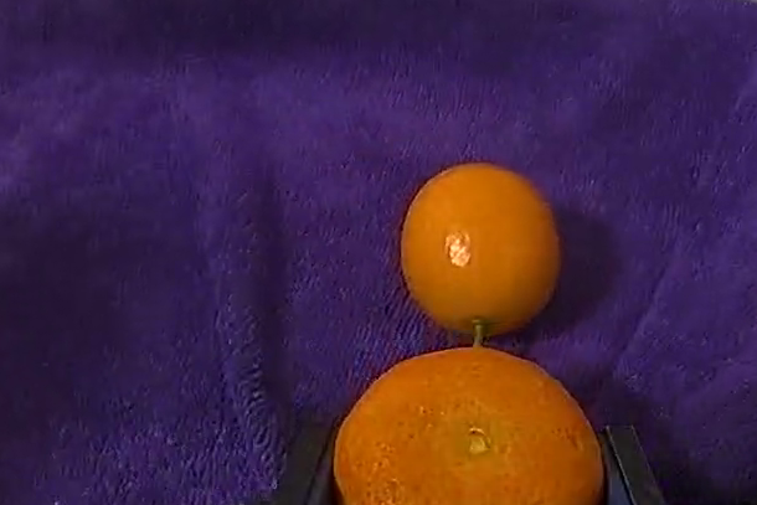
Which side of the purple towel at 8,406 would you tap to send it toward the middle of the picture, left or right?
=> left
If the image were cropped to keep only x < width / 2, would the part of the purple towel at 8,406 be cut out?
=> no
